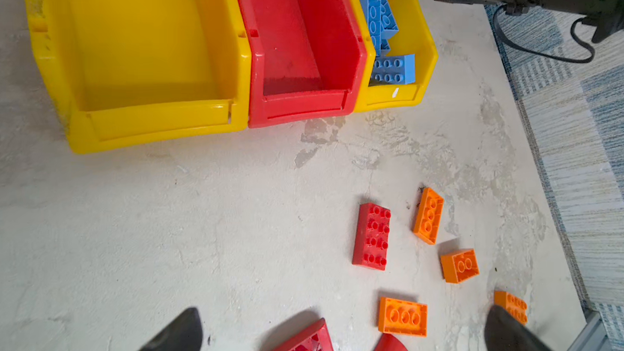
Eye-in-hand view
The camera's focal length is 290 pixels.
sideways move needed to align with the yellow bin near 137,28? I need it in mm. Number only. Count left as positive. 184
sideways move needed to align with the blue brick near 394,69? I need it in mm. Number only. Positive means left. -60
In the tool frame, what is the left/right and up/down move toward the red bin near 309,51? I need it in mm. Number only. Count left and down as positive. (43, -36)
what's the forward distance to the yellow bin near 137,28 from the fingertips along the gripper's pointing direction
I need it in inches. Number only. 8.4
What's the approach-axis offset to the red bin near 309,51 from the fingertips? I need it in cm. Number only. 30.1
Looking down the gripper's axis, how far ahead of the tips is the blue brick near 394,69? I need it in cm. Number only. 29.4
